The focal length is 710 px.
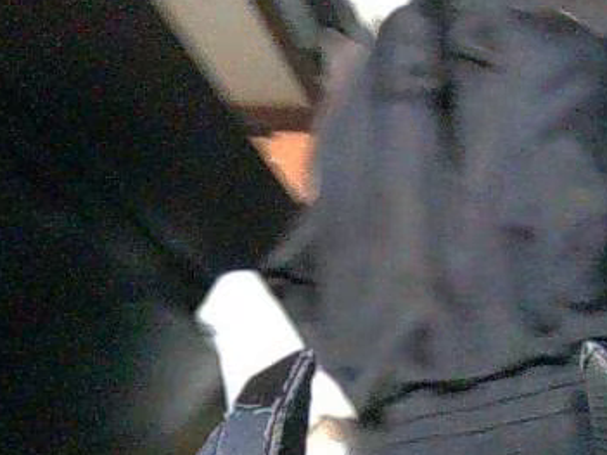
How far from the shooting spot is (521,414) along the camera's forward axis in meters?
0.147

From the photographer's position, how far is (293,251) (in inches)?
10.67

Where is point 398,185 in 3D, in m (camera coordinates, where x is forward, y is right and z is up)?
(0.230, 0.031, 0.013)

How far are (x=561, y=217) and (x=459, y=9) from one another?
0.367 ft

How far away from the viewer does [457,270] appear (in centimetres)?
18.8

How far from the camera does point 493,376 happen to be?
158mm

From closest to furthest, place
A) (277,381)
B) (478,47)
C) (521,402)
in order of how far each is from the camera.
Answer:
(277,381) → (521,402) → (478,47)

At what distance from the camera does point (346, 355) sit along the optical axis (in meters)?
0.223

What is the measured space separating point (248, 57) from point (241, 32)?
1.34 inches

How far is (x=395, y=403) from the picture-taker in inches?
7.02

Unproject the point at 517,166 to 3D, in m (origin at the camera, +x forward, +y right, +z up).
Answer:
(0.190, 0.059, 0.017)

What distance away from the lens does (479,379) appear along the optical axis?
16.0cm

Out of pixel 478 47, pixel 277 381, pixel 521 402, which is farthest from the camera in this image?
pixel 478 47

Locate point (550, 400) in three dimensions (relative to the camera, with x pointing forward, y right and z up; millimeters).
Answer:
(145, 53, -37)

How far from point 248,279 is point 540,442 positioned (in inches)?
6.19

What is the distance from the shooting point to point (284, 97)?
955 millimetres

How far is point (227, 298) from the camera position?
0.914 feet

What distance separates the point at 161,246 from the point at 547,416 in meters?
0.173

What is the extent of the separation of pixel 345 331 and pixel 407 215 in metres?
0.043

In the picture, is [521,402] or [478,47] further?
[478,47]

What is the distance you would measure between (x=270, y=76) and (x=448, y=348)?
805mm
